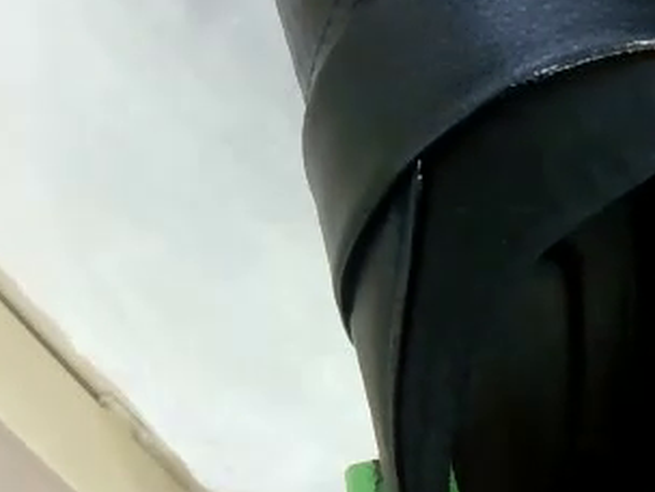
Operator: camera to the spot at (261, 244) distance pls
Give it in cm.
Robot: 27.2 cm
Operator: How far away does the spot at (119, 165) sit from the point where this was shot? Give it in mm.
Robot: 275 mm
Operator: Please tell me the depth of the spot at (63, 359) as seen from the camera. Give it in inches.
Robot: 14.6 in
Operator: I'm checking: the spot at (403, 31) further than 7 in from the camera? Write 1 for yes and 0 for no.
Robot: 0
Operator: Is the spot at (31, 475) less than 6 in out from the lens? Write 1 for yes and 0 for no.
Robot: 0
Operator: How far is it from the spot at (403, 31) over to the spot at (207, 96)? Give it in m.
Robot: 0.159 m
